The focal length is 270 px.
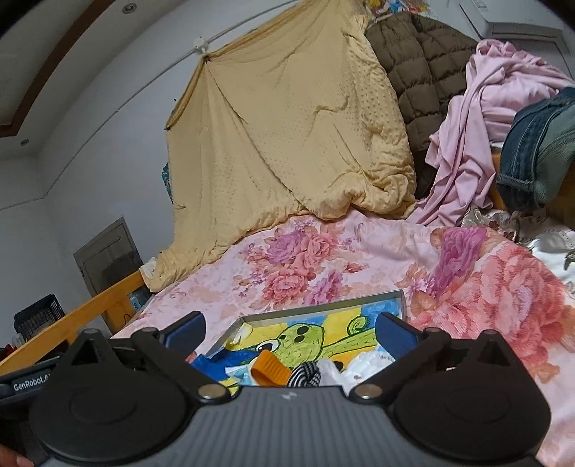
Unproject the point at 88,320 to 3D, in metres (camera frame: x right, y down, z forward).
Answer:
(-0.620, 0.215, 0.622)

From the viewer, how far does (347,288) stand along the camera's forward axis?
53.9 centimetres

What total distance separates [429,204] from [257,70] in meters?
1.08

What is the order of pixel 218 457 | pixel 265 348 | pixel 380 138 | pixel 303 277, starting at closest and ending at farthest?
pixel 218 457, pixel 265 348, pixel 303 277, pixel 380 138

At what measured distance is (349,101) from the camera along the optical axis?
90.1cm

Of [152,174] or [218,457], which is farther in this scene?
[152,174]

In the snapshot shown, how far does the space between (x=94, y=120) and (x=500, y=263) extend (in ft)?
7.67

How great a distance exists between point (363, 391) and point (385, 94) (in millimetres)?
825

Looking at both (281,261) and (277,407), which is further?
(281,261)

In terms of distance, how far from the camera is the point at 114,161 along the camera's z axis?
1.50 metres

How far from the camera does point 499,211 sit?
15.78 inches

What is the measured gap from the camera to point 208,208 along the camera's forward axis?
3.768 feet

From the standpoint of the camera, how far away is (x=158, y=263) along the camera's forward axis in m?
0.97

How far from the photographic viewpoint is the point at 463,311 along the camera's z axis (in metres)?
0.25

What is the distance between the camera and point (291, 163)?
0.98 meters

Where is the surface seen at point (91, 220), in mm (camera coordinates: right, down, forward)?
(-1619, -244, 1711)

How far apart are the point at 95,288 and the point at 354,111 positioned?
7.994 feet

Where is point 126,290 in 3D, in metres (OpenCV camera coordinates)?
(-0.586, 0.145, 0.817)

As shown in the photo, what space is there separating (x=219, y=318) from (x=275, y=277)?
0.19 m

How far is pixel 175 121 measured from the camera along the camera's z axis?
51.04 inches

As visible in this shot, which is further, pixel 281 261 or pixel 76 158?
pixel 76 158

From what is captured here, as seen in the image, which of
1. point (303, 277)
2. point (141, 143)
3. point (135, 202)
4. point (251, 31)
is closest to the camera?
point (303, 277)

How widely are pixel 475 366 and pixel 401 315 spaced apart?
0.36 meters
